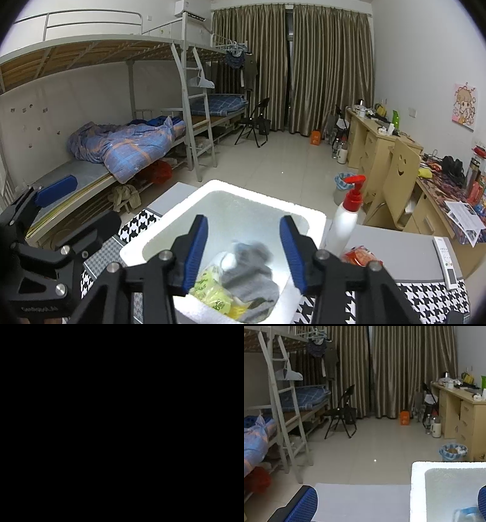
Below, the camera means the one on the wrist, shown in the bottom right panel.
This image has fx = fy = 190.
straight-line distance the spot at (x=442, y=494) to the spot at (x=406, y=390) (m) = 3.57
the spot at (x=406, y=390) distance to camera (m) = 3.68
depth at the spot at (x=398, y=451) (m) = 2.37
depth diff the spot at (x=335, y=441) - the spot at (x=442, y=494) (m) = 2.56
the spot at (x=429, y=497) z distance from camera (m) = 0.27
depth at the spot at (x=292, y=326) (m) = 3.54
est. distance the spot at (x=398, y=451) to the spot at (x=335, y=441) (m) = 0.97
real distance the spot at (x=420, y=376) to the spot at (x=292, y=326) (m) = 2.87
